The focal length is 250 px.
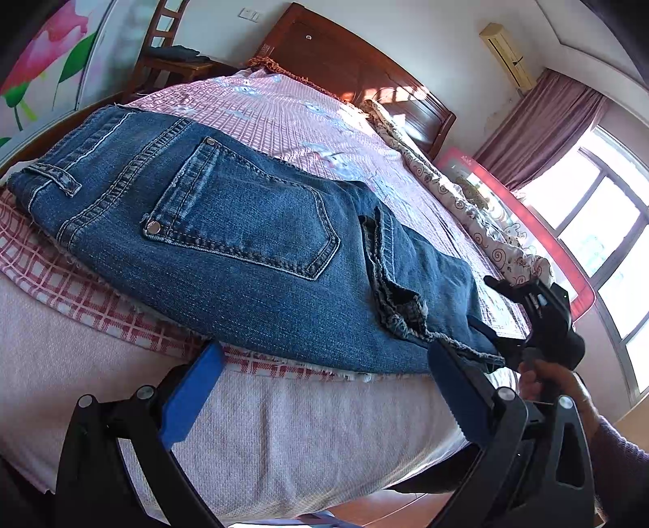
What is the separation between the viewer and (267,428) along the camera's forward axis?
3.98 inches

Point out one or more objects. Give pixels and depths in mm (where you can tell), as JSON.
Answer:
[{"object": "bed", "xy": [283, 427], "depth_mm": 106}, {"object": "window", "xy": [600, 211]}]

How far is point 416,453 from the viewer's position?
13.7 centimetres

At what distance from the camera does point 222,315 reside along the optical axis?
0.108m

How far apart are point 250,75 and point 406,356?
1282 millimetres

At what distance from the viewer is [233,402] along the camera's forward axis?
10.0cm

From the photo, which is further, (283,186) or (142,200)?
(283,186)

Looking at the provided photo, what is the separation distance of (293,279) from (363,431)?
0.342ft

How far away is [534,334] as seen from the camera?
0.221 m

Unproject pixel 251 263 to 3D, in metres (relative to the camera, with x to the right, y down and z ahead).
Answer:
(-0.042, -0.005, 0.139)

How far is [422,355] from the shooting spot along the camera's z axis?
0.180 metres

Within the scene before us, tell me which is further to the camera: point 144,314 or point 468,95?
point 468,95

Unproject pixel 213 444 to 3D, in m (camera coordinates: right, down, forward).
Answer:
(-0.048, 0.075, 0.082)

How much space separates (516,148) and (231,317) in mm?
2912

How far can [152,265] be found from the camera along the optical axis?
97 millimetres

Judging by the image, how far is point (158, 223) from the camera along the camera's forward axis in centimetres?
11.1

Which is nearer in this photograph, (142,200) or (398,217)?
(142,200)

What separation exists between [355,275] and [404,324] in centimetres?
5.5
